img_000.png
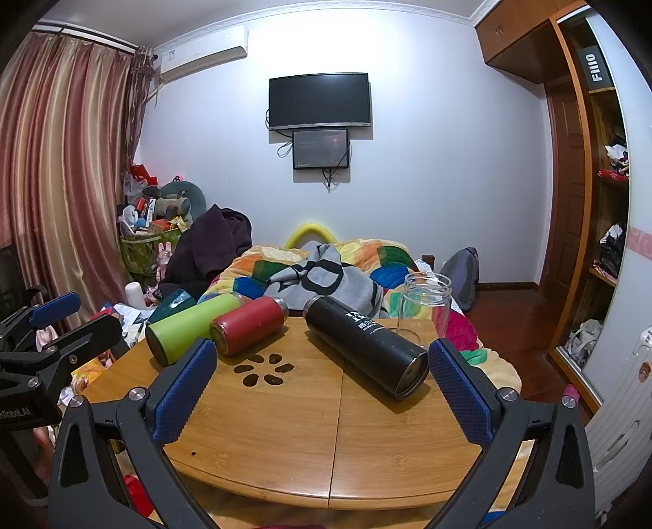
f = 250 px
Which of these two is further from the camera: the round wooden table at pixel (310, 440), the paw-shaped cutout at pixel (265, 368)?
paw-shaped cutout

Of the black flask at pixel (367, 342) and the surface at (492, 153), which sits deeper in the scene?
surface at (492, 153)

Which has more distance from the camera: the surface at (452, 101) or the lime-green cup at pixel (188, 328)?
surface at (452, 101)

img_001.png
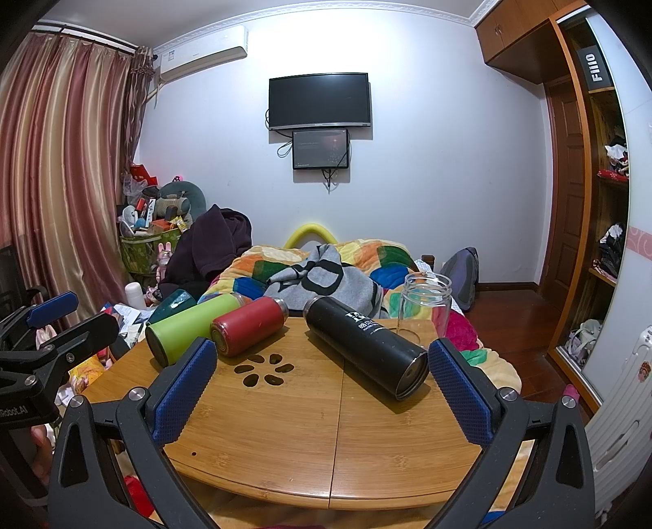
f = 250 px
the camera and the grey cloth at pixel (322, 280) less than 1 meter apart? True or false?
True.

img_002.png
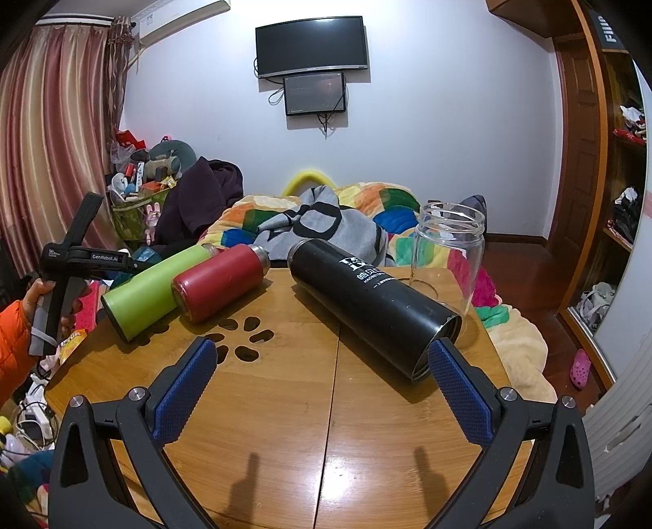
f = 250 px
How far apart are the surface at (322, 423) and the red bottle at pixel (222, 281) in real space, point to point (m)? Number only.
0.187

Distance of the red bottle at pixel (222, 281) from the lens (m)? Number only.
0.272

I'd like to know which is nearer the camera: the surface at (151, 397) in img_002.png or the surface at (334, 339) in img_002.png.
surface at (151, 397) in img_002.png

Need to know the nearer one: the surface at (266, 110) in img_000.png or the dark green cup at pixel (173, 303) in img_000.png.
dark green cup at pixel (173, 303) in img_000.png

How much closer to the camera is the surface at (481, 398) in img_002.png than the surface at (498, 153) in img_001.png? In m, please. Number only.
1.486

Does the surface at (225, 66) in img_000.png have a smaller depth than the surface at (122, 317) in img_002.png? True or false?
False.

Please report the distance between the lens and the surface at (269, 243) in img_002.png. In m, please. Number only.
0.584

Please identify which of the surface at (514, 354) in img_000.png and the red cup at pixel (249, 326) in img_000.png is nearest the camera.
red cup at pixel (249, 326) in img_000.png

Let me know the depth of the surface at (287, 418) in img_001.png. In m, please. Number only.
0.235

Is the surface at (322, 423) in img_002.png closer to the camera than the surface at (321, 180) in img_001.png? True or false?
True.

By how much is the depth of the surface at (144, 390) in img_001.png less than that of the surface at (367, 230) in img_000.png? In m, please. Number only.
1.839

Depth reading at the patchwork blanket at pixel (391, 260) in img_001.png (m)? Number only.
0.989

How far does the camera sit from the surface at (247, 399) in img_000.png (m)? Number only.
0.261

